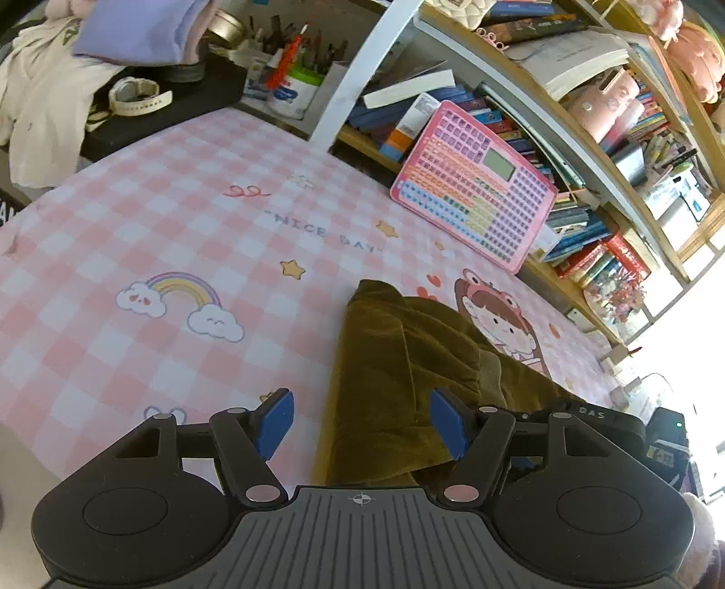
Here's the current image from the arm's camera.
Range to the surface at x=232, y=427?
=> 3.3 inches
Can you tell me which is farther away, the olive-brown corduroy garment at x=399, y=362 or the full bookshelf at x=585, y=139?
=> the full bookshelf
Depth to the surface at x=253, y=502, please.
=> 2.2 inches
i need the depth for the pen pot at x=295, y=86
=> 20.4 inches
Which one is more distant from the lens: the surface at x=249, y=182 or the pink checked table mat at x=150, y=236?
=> the surface at x=249, y=182
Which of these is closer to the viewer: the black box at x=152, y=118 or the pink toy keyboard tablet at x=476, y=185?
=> the black box
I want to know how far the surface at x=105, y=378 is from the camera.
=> 6.4 inches
